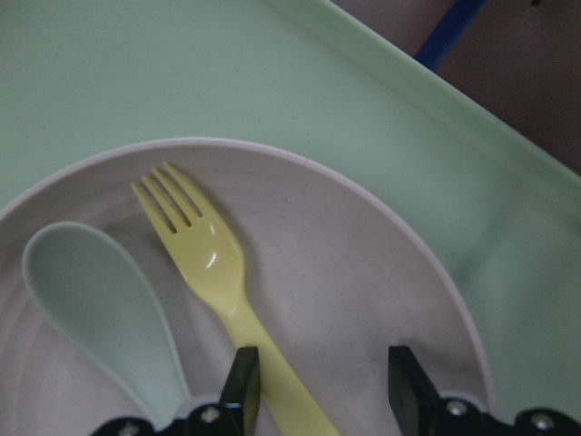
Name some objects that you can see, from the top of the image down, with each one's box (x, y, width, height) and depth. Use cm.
green tray: [0, 0, 581, 420]; 17.2 cm
blue strip: [415, 0, 71, 70]; 17.4 cm
beige plate: [0, 138, 493, 298]; 15.9 cm
yellow plastic fork: [132, 163, 207, 273]; 15.3 cm
light green spoon: [23, 223, 168, 206]; 15.7 cm

